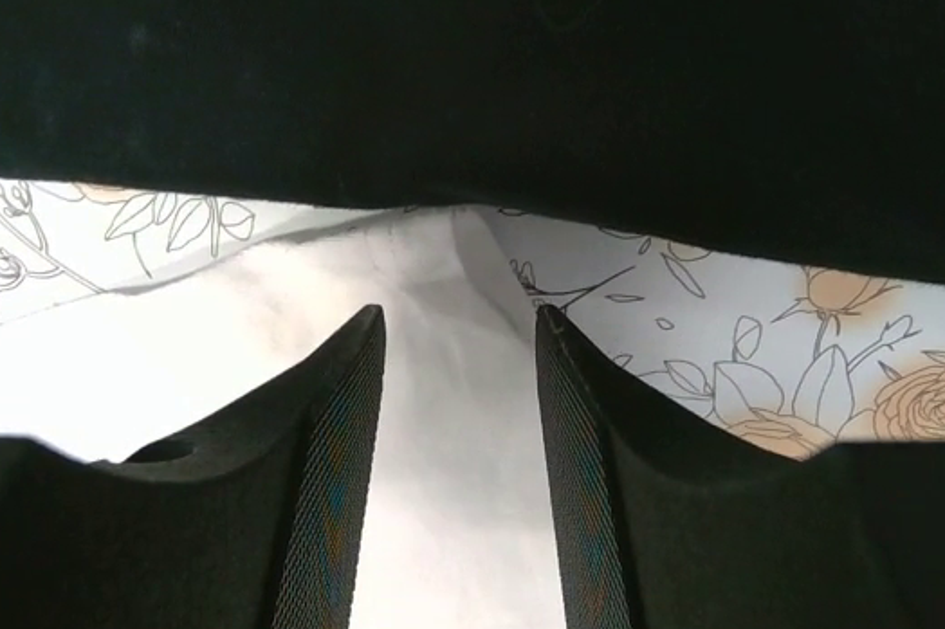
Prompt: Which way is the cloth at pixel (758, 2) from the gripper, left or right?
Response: right

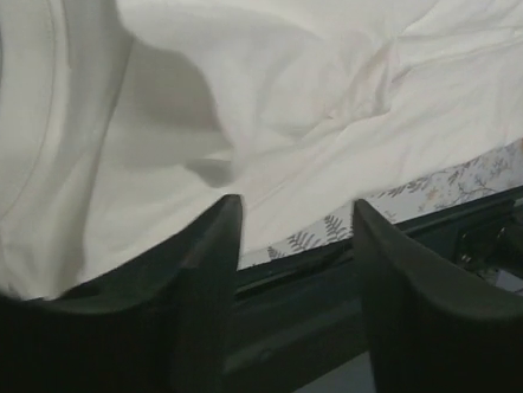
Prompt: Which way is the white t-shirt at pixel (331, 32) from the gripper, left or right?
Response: right

